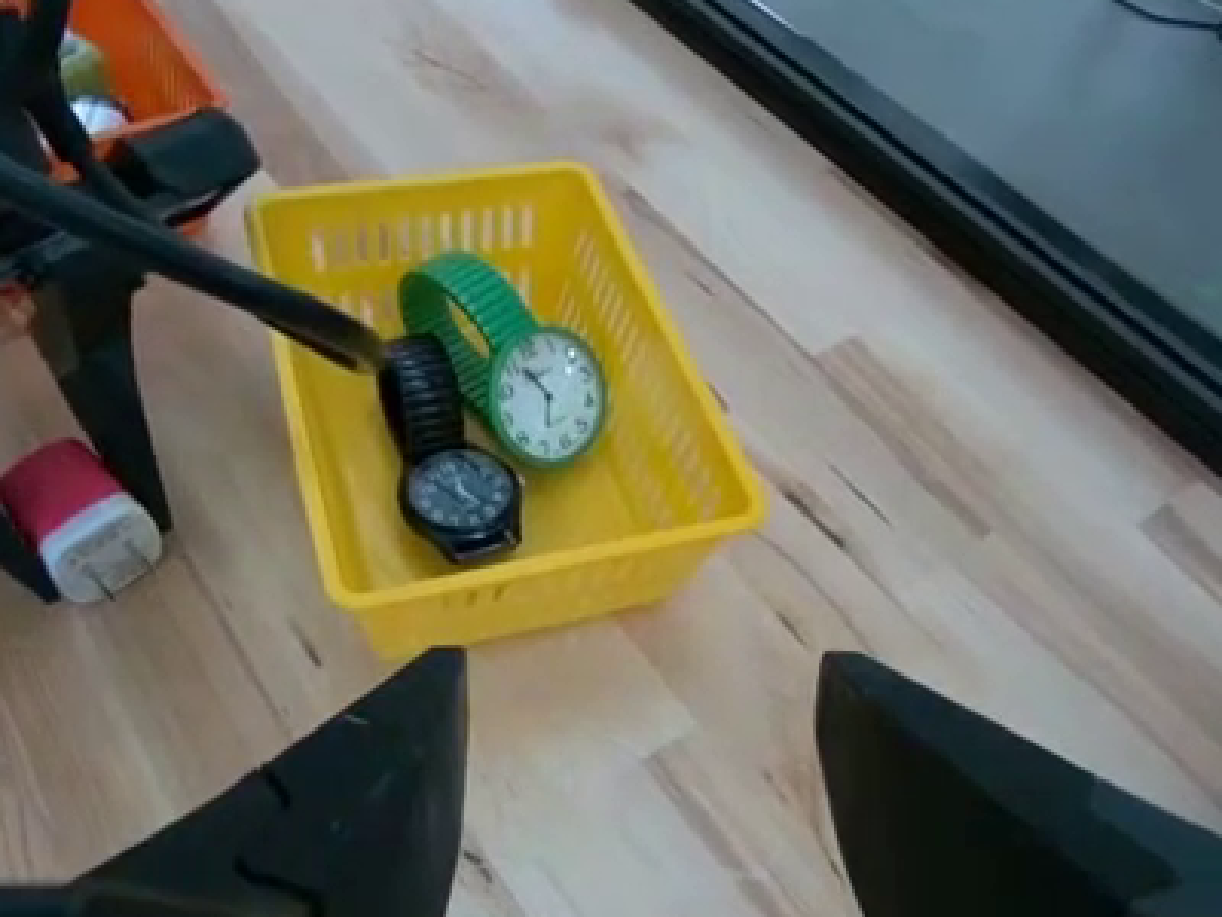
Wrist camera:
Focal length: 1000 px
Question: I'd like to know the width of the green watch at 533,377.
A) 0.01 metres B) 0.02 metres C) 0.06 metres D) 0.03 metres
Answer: D) 0.03 metres

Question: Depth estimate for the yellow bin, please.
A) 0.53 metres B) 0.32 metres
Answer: B) 0.32 metres

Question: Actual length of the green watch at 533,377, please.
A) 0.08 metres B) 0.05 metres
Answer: A) 0.08 metres

